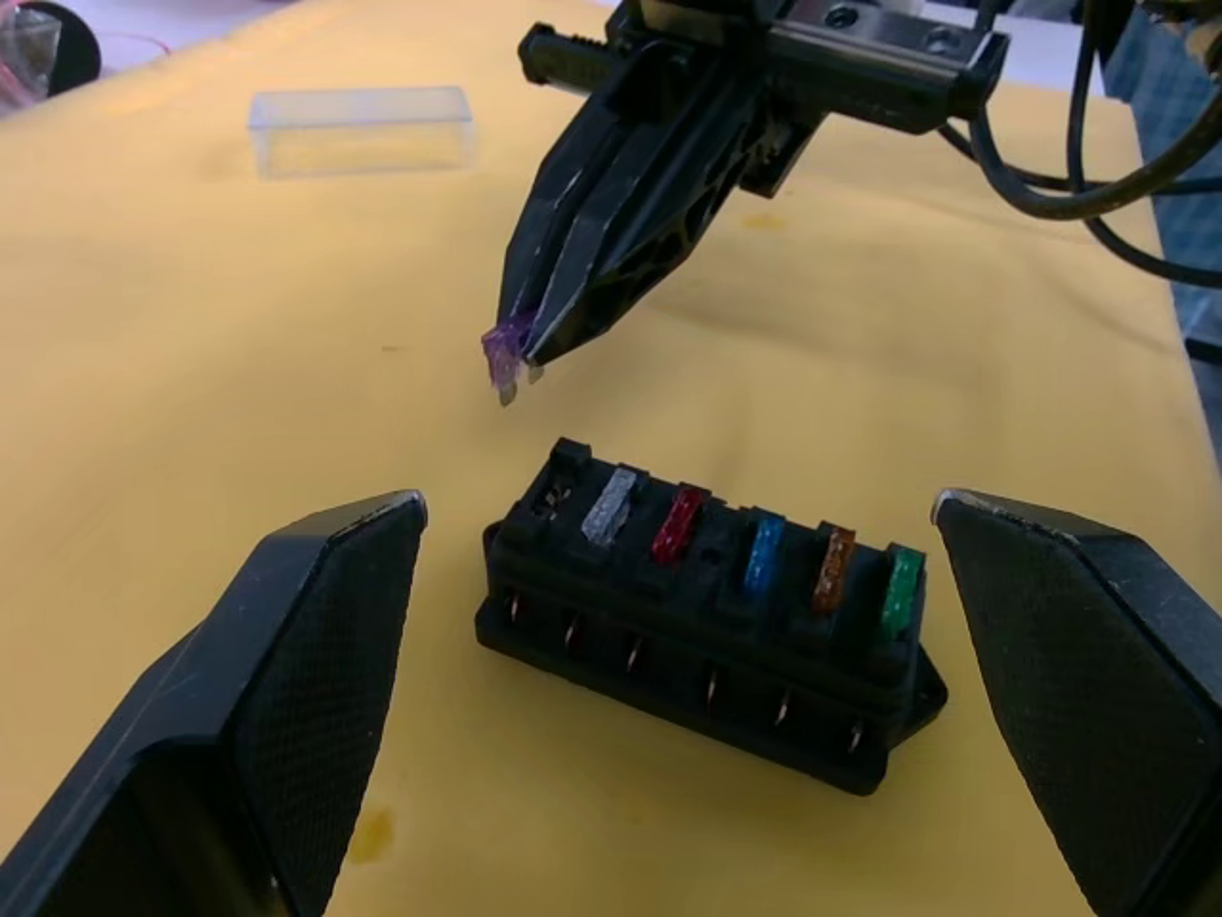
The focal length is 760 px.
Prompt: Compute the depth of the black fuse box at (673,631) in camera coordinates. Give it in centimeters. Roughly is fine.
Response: 16cm.

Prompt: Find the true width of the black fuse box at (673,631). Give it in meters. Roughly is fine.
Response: 0.05m.

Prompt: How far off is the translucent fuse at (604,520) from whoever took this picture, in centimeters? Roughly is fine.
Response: 16cm.

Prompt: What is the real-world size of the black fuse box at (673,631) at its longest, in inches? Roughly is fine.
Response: 4in.

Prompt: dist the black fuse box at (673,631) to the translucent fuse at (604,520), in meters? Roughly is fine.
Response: 0.03m.

